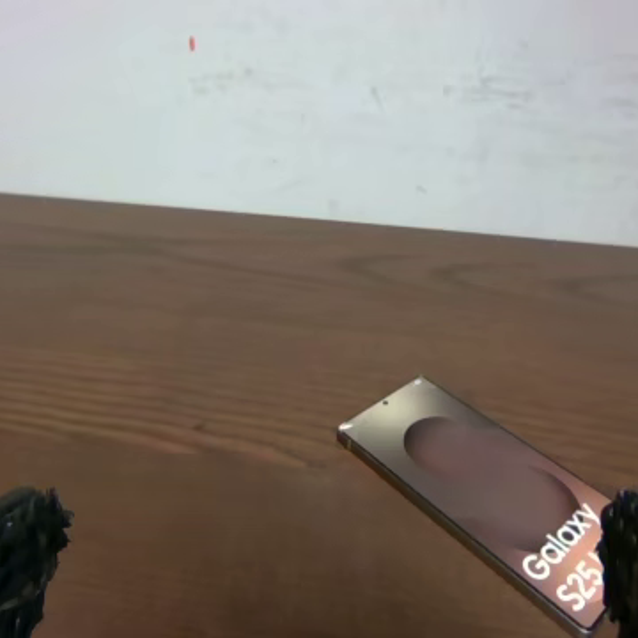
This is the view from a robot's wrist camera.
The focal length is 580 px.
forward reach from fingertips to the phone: 15.4 cm.
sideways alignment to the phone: Right by 9.1 cm.
